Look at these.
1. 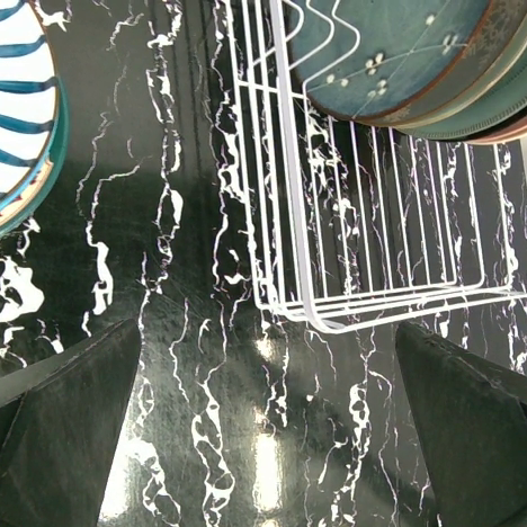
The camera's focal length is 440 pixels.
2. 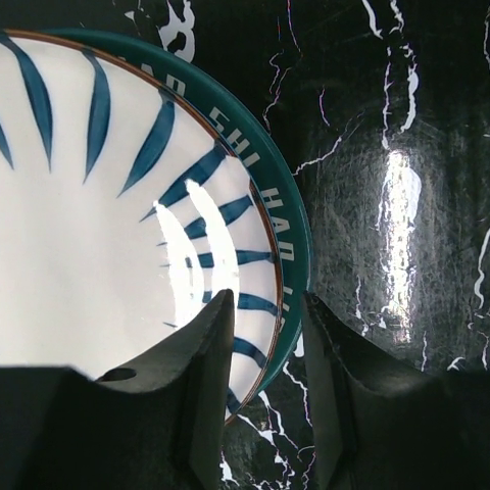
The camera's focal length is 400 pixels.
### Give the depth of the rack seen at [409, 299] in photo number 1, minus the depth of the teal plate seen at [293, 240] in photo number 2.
0.312 meters

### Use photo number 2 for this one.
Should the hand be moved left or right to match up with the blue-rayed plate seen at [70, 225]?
left

